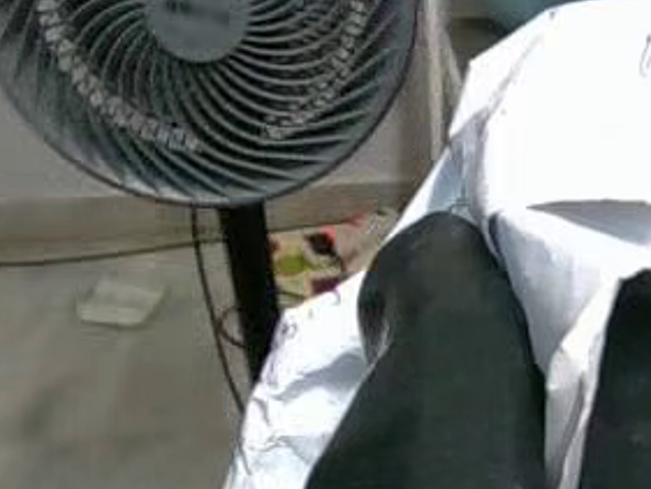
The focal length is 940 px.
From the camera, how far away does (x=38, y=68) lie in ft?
1.947

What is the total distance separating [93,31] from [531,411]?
0.560 metres

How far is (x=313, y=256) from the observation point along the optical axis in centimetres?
146.5

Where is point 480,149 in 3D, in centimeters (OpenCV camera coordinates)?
(1.6, -1.0, 9.6)

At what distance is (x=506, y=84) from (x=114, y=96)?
0.528m

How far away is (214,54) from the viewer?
0.579m

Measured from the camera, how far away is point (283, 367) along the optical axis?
0.115 metres

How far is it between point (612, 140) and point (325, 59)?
20.15 inches

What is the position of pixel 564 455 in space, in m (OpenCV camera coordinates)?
(0.016, 0.014, 0.063)

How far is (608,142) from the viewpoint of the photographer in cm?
8.5

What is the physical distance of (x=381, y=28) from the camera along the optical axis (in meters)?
0.576

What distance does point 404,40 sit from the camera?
0.578 metres

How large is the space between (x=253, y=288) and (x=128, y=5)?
297mm

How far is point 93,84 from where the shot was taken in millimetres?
600

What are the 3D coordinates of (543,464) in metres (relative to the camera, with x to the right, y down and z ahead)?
(0.014, 0.015, 0.061)

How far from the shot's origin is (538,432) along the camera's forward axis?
0.205 feet
